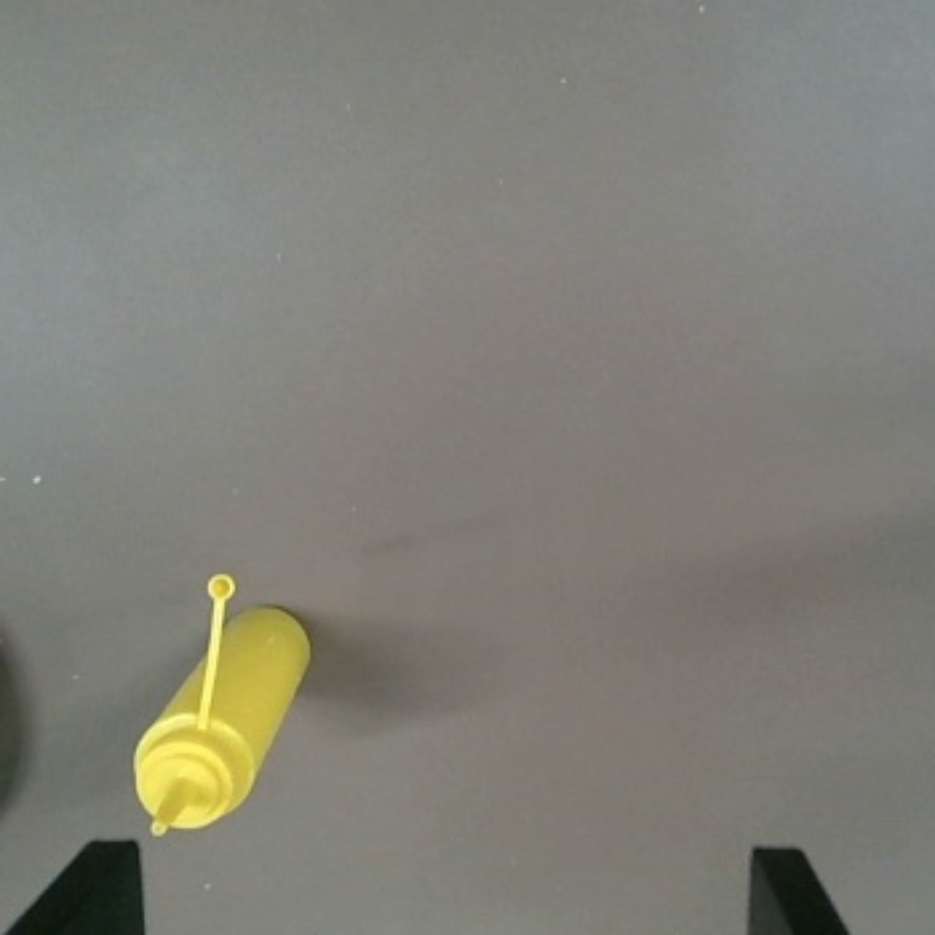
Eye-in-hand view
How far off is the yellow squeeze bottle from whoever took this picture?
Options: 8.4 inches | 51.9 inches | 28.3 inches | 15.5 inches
15.5 inches

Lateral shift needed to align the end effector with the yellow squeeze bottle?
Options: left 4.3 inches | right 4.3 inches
left 4.3 inches

